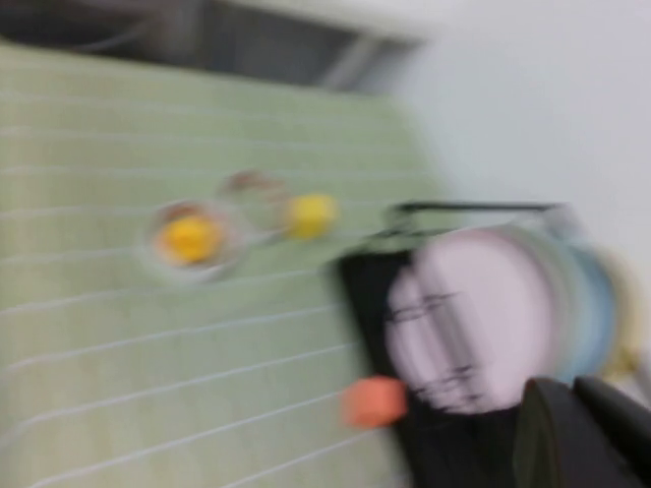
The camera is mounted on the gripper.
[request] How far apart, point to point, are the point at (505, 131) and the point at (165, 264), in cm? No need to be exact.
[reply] 53 centimeters
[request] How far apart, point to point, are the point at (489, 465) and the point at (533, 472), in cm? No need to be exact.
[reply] 60 centimeters
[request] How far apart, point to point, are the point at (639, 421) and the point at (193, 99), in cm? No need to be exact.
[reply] 72 centimeters
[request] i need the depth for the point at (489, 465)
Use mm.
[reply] 662 millimeters
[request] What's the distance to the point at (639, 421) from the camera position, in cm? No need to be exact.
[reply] 10 centimeters
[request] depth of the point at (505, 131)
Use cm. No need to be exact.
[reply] 88 centimeters
